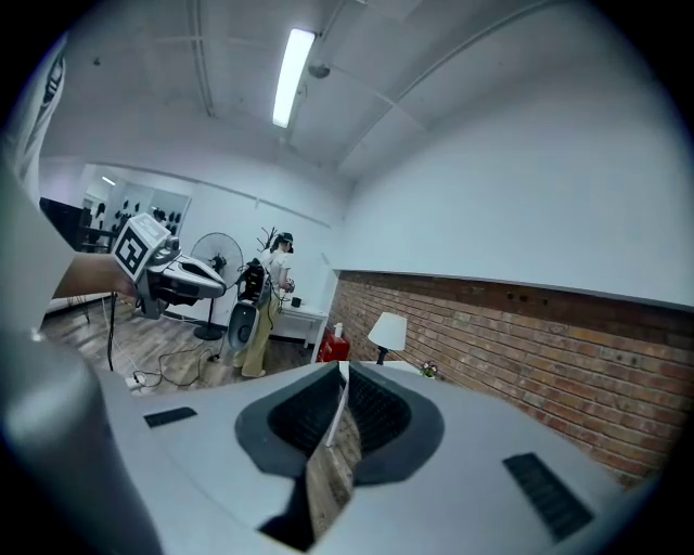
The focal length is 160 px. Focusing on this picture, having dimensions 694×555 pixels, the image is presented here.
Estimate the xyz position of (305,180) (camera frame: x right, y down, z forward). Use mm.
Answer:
(-700, -1615, 2429)

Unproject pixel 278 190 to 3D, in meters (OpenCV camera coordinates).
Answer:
(-1.090, -1.380, 2.278)

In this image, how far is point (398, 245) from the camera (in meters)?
1.382

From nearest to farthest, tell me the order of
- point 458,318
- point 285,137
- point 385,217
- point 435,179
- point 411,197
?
1. point 458,318
2. point 435,179
3. point 411,197
4. point 385,217
5. point 285,137

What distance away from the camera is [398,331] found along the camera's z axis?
2.683ft

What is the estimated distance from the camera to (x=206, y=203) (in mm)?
1865

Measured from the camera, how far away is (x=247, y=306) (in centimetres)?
135.2

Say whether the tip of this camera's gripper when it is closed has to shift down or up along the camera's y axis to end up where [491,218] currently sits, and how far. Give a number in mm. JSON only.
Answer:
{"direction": "up", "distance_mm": 384}

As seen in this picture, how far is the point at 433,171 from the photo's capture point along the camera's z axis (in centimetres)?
115.4

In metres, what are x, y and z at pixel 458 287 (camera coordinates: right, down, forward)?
(0.724, 0.064, 0.954)

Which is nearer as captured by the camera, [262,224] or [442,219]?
[442,219]

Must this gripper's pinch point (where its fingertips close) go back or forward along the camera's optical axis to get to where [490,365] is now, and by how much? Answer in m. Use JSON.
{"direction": "forward", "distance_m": 0.533}

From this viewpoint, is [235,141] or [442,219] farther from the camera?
[235,141]

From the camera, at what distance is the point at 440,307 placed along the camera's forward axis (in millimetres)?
1030

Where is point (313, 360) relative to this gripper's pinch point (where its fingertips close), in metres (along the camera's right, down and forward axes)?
(-0.457, 1.086, 1.988)

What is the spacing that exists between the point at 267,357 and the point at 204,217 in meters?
2.206

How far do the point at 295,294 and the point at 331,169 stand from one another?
224.1 centimetres

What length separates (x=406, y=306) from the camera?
1312mm

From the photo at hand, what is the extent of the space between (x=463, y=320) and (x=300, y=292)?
2.184 m

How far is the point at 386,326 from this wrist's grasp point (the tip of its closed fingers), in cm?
79.5

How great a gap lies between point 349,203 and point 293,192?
3.213ft

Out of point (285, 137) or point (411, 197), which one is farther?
point (285, 137)

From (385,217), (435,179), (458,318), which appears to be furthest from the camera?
(385,217)

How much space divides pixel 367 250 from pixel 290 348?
6.094ft

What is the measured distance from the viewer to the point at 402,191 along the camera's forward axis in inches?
58.36

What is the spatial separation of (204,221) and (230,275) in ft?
3.151

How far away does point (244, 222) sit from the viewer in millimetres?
2129
